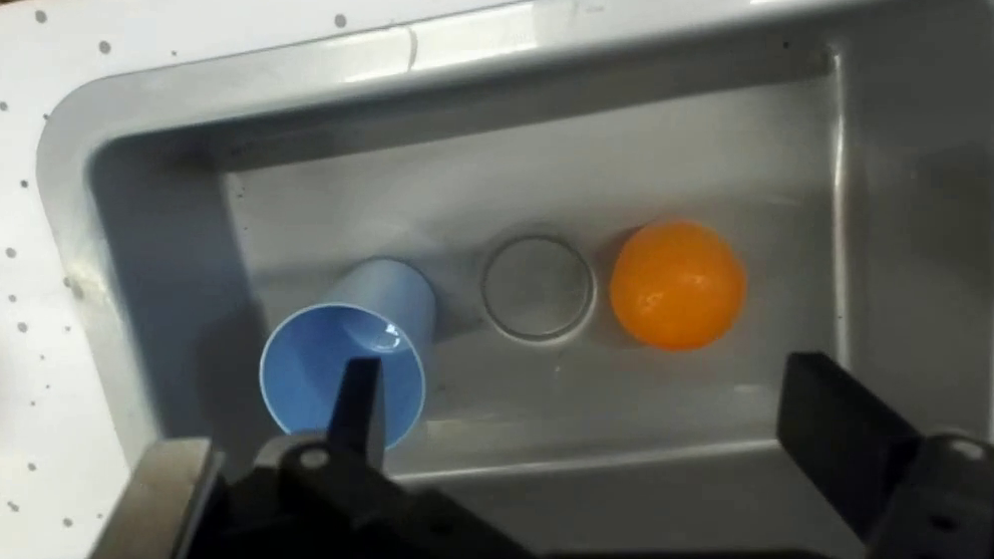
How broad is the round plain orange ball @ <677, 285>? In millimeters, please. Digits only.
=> 40
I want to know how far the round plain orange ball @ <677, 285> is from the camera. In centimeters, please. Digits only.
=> 21.5
